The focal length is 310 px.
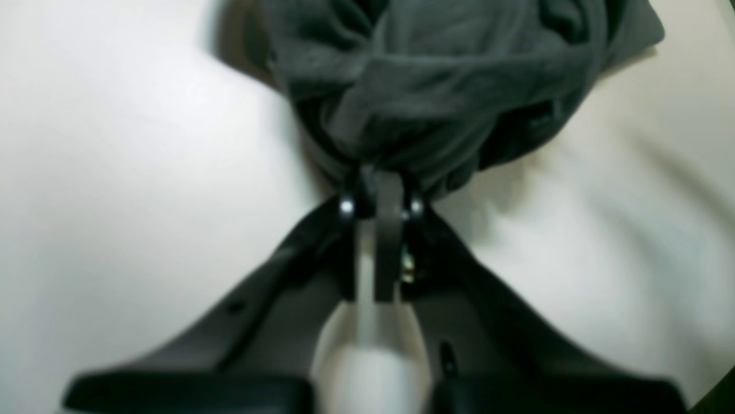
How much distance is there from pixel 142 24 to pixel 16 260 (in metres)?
0.10

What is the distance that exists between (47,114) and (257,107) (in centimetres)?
7.0

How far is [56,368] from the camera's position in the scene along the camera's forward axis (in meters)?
0.10

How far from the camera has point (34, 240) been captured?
0.329ft

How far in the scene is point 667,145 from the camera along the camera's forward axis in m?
0.20

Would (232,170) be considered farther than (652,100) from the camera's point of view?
No

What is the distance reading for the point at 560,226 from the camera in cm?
16.6

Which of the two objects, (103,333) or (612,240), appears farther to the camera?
(612,240)

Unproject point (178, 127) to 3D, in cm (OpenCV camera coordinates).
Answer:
(-7.4, -3.1, 11.8)

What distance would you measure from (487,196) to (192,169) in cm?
13.1

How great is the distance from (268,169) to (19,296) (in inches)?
3.45

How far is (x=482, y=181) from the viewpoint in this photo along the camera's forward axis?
0.16 m

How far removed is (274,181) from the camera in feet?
0.41

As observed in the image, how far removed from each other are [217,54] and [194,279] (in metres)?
0.09

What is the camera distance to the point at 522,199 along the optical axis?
16.2cm

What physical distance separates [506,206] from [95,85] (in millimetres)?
181

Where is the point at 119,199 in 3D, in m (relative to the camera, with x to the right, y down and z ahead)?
(-0.090, -0.004, 0.109)

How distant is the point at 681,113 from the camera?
0.686 feet

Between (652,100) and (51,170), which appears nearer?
(51,170)

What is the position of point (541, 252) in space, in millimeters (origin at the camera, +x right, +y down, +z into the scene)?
(86, 21, 160)

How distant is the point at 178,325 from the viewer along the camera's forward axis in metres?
0.11
